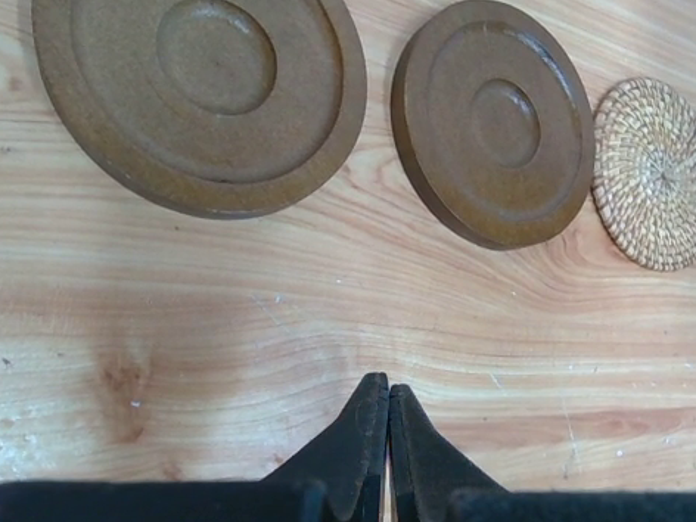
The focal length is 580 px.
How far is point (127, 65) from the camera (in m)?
0.180
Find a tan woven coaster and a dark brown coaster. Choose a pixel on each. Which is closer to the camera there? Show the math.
Tan woven coaster: pixel (653, 171), depth ~ 31.1 cm
Dark brown coaster: pixel (490, 108), depth ~ 25.6 cm
Compare the depths: 25.6 < 31.1
Closer to the camera: dark brown coaster
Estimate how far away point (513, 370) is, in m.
0.263
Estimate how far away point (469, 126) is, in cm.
24.8
